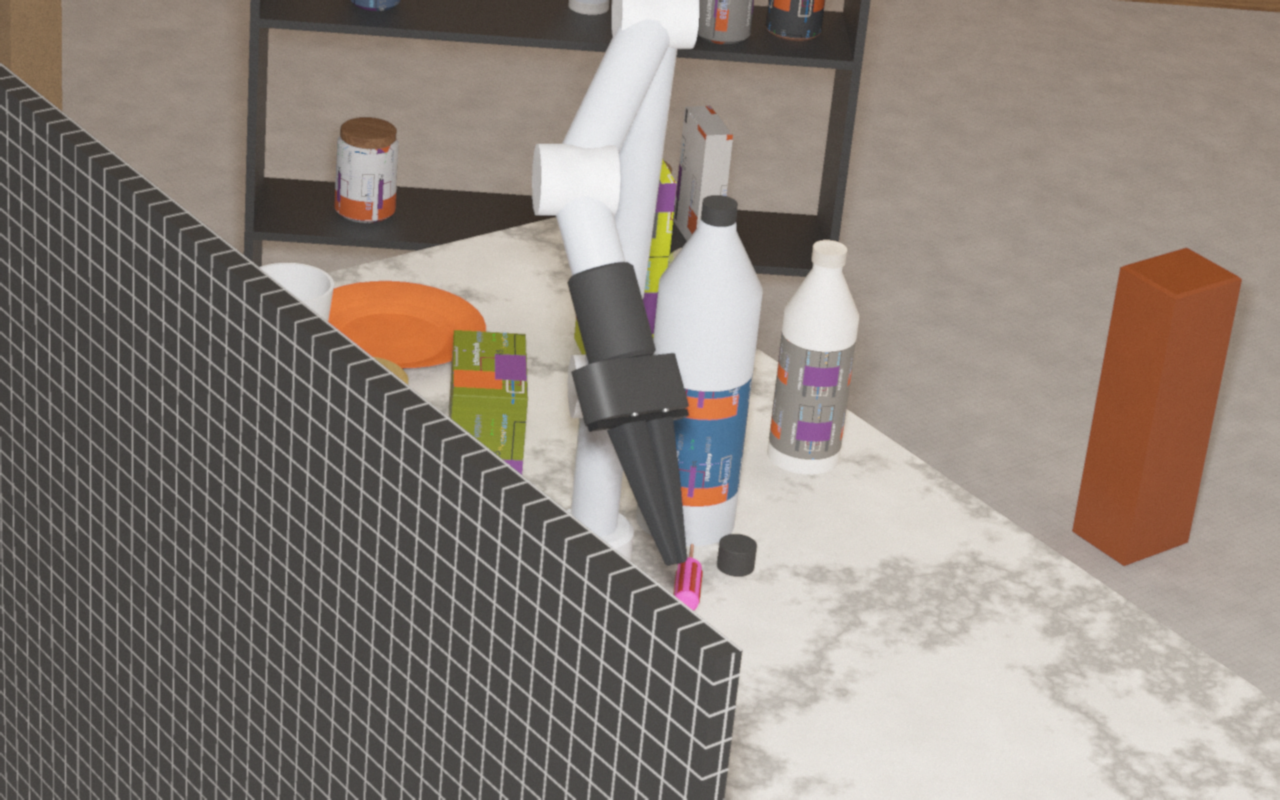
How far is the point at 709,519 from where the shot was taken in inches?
104.22

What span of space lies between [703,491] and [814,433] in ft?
0.572

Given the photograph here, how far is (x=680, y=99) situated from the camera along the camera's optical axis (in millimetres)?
5322

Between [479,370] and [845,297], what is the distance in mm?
334

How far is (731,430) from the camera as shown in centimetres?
261.1

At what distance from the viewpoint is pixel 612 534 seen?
2.595 meters

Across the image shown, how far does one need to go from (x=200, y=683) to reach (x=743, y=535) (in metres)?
0.529

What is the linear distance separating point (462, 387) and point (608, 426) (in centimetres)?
51.8

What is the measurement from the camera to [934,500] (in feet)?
9.058

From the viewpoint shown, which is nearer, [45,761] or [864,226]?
[45,761]

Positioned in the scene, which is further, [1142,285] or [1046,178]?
[1046,178]

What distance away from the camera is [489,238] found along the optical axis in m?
3.149

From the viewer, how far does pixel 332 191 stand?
4154mm

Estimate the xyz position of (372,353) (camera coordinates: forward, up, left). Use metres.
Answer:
(2.903, 0.044, 0.255)

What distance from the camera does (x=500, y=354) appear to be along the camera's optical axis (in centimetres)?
275.9

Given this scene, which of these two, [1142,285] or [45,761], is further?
[1142,285]

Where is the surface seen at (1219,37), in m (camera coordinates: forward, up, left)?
(5.804, 0.691, -1.105)
